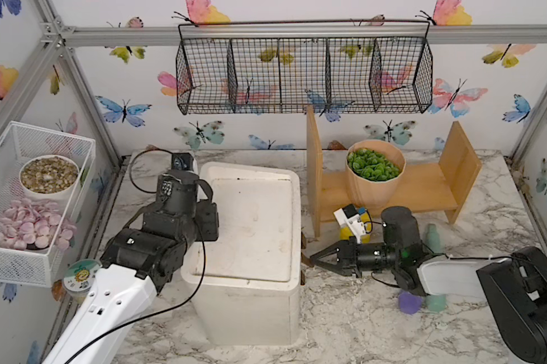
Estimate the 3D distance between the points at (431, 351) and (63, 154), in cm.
81.6
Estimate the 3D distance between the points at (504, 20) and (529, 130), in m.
0.345
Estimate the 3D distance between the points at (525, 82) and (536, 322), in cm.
76.7
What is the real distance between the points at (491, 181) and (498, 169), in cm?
5.3
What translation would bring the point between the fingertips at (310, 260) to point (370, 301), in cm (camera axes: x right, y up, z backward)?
14.0, -10.4, -7.9
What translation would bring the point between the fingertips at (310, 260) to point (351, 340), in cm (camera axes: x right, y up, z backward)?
8.9, -17.3, -2.0
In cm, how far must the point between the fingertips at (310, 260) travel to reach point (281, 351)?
19.9
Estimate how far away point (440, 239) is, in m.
1.046
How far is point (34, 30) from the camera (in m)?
0.915
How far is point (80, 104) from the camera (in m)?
1.071
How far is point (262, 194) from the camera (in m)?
0.839
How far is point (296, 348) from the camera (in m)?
0.888
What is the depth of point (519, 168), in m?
1.256
